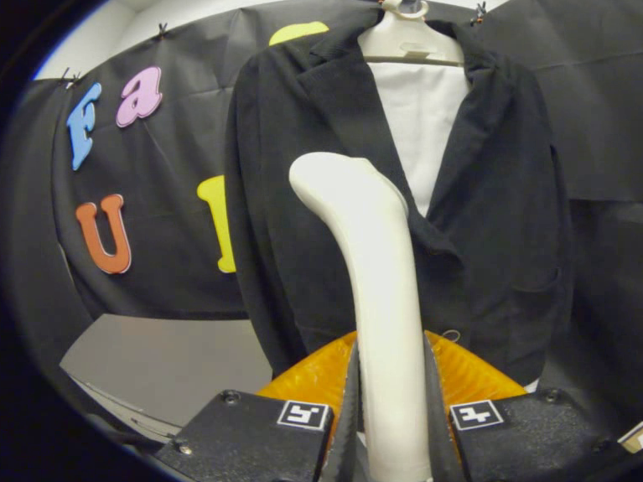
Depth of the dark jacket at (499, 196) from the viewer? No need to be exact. Approximately 0.23 meters
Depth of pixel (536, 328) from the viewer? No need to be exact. Approximately 0.24 meters
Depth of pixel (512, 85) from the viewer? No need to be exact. Approximately 0.20 meters
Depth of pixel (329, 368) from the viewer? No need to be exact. Approximately 0.10 meters
